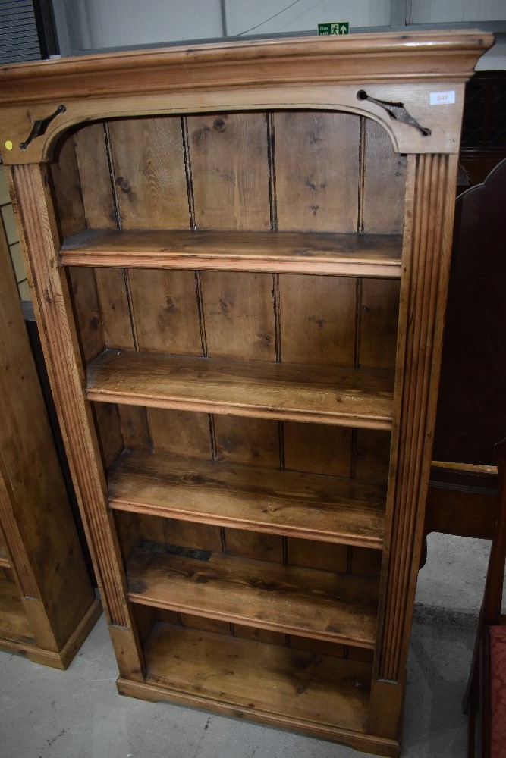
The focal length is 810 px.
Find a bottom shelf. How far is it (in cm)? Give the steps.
Location: (255, 681)
Endpoints: (146, 659), (366, 704)
Span in the image = √((366 - 146)² + (704 - 659)²) = 225 px
Physical span ≈ 74.2 cm
Distance from the camera = focal length · physical span / span in the image = 810 · 74.2 / 225 = 267.1 cm
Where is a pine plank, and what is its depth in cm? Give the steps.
Location: (237, 250)
Endpoints: (64, 247), (397, 256)
Span in the image = √((397 - 64)² + (256 - 247)²) = 333 px
Physical span ≈ 82.0 cm
Distance from the camera = focal length · physical span / span in the image = 810 · 82.0 / 333 = 199.5 cm
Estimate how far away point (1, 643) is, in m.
2.918
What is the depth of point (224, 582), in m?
2.577
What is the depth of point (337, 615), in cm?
241.9
